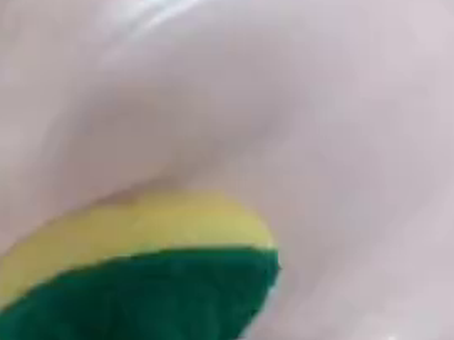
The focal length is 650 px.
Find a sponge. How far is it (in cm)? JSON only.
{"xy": [139, 290], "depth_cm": 14.1}
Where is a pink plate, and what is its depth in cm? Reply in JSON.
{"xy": [382, 123], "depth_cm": 16.5}
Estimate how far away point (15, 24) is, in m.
0.139
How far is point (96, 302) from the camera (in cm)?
14.2
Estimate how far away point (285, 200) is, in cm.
16.6
